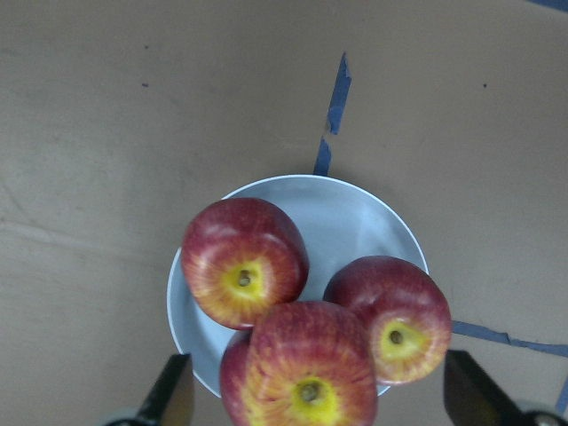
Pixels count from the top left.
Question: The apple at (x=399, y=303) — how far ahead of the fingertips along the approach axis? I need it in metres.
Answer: 0.074

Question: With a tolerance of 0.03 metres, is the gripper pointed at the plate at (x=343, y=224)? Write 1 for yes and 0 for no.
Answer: 0

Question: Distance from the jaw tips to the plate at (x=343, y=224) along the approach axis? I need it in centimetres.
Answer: 13.5

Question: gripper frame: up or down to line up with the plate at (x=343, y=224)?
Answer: up

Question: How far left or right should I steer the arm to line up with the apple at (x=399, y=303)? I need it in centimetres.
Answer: 5.2 right

